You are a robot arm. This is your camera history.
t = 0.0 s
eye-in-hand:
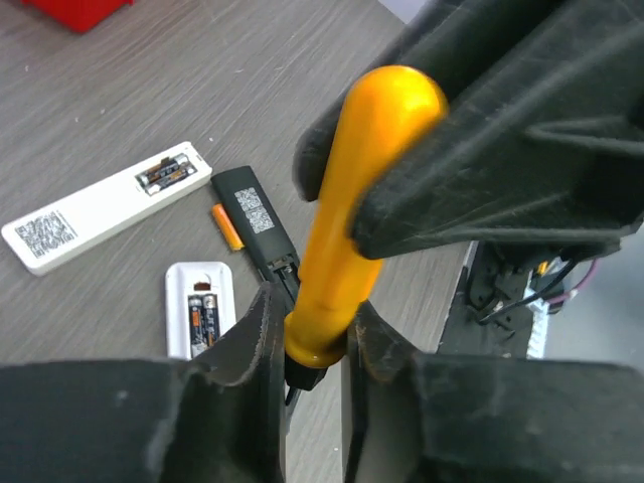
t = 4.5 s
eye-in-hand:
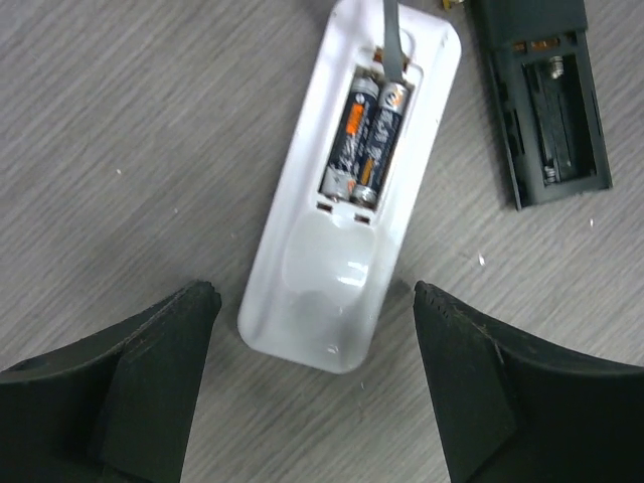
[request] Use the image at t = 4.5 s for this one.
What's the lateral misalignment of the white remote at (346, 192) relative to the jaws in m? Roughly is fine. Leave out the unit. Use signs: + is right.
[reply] 0.01
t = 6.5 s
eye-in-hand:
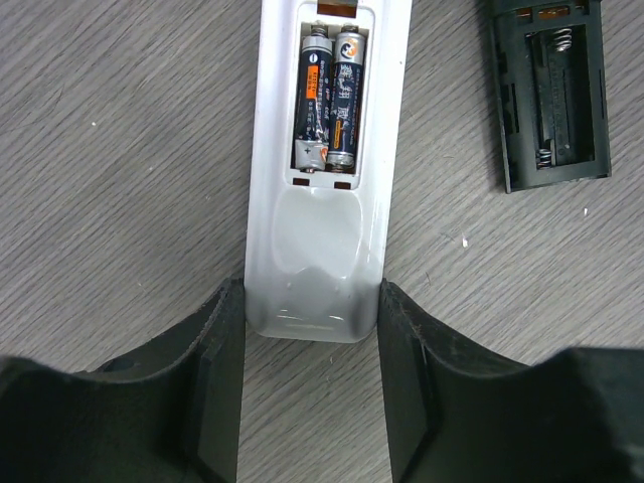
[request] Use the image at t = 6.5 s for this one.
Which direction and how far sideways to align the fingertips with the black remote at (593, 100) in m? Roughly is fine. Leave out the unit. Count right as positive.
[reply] 0.10
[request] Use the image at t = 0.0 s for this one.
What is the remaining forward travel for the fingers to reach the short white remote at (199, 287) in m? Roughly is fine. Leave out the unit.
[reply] 0.08
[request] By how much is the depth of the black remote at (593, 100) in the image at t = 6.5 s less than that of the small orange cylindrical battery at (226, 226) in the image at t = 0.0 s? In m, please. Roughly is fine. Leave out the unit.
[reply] 0.19
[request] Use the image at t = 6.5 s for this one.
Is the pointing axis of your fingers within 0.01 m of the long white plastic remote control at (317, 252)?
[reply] no
